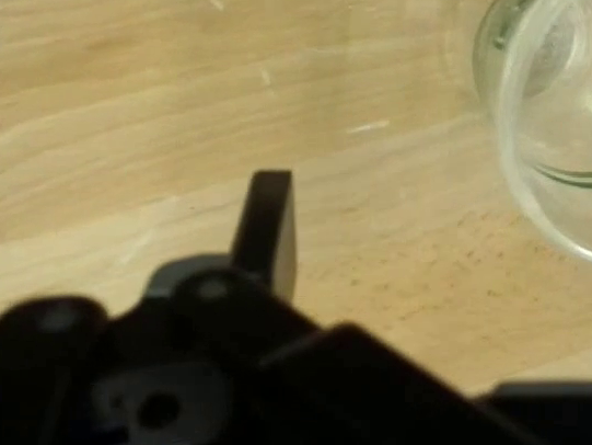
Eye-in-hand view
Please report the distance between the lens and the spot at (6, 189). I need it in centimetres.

31.4 cm

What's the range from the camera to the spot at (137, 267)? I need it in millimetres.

331 mm

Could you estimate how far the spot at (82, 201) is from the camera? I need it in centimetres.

31.9 cm

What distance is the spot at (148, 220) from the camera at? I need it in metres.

0.324 m

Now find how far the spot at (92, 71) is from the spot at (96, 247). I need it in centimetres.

6.9 cm

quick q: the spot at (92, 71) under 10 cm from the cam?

No

